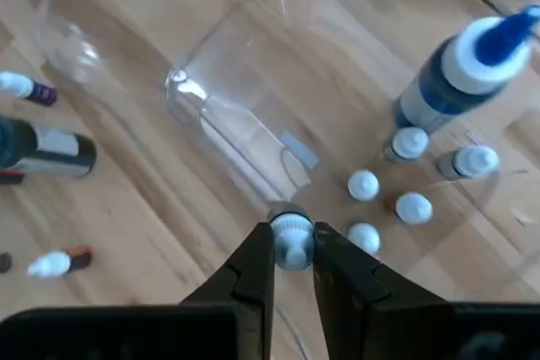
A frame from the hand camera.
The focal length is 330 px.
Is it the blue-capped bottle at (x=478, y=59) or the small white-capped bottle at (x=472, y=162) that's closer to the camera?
Pretty sure it's the blue-capped bottle.
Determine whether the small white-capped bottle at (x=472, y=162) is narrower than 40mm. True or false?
true
